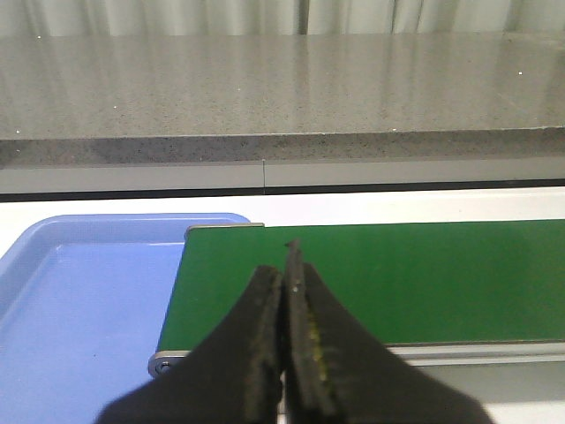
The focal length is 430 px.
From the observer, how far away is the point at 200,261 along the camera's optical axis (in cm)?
39.6

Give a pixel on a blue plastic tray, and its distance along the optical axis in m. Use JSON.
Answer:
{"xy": [80, 309], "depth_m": 0.434}

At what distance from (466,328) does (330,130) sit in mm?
324

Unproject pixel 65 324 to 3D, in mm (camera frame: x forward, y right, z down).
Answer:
(419, -209, 127)

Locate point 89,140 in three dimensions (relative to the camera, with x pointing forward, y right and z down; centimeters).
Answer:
(56.8, -25.2, -6.8)

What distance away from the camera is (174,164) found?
1.952 ft

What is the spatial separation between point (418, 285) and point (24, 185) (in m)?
0.535

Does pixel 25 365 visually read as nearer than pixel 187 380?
No

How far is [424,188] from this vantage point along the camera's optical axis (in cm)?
62.4

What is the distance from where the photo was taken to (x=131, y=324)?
16.40 inches

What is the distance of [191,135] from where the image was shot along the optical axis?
57.1 cm

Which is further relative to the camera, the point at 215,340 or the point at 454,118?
the point at 454,118

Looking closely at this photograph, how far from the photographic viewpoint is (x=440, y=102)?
66.0 cm

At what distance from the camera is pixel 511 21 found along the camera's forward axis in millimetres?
1118

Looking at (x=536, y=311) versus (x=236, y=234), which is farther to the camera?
(x=236, y=234)

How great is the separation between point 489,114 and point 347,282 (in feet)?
1.265

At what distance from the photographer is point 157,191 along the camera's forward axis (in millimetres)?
618

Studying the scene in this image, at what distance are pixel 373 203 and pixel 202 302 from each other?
316mm
